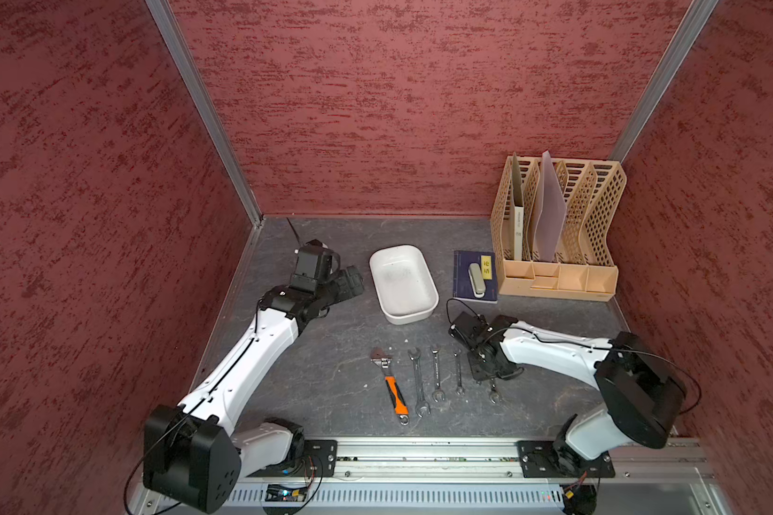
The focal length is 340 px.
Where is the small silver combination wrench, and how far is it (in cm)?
(460, 387), 86.0 cm
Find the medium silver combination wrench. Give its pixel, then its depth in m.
(438, 395), 0.842 m
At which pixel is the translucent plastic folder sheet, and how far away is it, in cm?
(550, 223), 97.5 cm
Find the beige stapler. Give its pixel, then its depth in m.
(474, 273), 1.035 m
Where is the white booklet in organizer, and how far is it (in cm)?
(519, 211), 85.8 cm
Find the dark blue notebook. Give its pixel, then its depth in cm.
(462, 288), 103.5 cm
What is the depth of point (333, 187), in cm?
116.3
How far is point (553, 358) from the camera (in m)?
0.54
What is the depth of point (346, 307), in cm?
100.2
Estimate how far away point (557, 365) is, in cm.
54.4
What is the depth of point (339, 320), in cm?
97.4
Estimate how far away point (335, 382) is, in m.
0.86
